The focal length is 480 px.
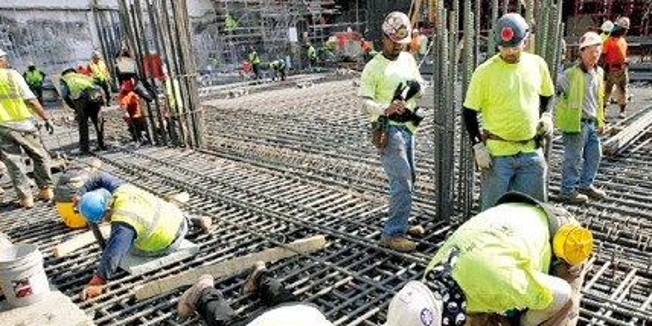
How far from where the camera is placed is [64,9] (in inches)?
665

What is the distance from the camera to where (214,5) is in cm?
2135

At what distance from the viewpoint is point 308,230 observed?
4489 mm

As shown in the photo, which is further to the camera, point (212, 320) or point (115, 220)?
point (115, 220)

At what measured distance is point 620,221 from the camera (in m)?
4.06

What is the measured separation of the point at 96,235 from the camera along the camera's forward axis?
4.13 m

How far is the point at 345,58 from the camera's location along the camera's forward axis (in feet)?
69.6

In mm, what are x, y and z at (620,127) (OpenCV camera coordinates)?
(4326, -525, 6745)

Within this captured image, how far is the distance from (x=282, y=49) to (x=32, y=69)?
36.3 feet

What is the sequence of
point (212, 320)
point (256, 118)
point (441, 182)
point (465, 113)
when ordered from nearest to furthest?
point (212, 320) < point (465, 113) < point (441, 182) < point (256, 118)

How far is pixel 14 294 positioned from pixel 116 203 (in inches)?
34.4

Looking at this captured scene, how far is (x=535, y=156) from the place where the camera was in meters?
3.40

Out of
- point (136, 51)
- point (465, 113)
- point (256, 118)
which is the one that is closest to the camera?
point (465, 113)

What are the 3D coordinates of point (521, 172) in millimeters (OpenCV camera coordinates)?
(1454, 73, 3459)

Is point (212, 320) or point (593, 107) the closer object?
point (212, 320)

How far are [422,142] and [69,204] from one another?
4695 mm

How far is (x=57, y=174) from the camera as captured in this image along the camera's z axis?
7.09 m

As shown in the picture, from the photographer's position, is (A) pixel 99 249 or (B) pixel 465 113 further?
(A) pixel 99 249

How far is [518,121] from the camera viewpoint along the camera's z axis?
3275mm

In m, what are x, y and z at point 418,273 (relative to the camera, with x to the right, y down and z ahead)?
(0.70, 0.83, 3.57)

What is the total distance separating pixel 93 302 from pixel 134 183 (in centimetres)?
295

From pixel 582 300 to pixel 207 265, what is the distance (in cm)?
268

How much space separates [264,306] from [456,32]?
2.59 metres
